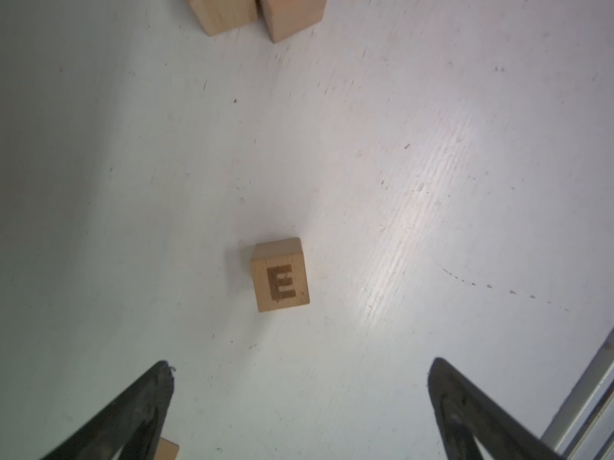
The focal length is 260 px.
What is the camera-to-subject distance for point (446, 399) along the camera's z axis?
8.6 cm

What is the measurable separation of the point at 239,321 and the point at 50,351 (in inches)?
5.17

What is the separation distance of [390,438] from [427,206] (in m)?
0.174

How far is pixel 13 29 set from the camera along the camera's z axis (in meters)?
0.134

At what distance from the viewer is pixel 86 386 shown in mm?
182

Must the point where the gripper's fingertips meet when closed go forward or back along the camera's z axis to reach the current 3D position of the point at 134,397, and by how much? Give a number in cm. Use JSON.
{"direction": "back", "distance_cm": 2.1}

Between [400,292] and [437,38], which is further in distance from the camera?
[400,292]

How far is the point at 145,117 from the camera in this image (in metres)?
0.148

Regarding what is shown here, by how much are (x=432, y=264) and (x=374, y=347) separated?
70mm

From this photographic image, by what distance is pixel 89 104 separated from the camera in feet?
0.473

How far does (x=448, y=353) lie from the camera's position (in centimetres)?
19.5

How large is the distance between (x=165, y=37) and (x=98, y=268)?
0.138 metres

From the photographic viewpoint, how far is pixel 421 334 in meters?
0.190

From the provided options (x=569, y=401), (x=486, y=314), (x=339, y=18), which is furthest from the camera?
(x=569, y=401)

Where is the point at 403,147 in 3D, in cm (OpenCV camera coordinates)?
(6.0, -4.8, 16.1)

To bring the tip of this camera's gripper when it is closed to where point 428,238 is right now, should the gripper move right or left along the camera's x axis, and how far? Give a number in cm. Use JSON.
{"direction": "right", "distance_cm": 8.3}

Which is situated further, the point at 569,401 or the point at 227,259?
the point at 569,401

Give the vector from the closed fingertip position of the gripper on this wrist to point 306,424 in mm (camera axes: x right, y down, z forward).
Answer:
(1, 91, 104)

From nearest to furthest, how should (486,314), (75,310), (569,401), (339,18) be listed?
1. (339,18)
2. (75,310)
3. (486,314)
4. (569,401)

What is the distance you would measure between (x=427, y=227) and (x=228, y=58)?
15.6cm

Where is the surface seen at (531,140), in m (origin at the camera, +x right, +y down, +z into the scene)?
(0.142, -0.053, 0.165)

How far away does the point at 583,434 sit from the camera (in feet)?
0.720

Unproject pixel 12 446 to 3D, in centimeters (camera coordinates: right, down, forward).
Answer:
(-21.9, 15.0, 18.9)

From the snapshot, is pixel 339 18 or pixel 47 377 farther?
pixel 47 377

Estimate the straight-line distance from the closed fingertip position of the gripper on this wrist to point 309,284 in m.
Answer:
0.082

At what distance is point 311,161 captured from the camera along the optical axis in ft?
0.522

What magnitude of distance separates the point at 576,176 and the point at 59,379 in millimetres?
375
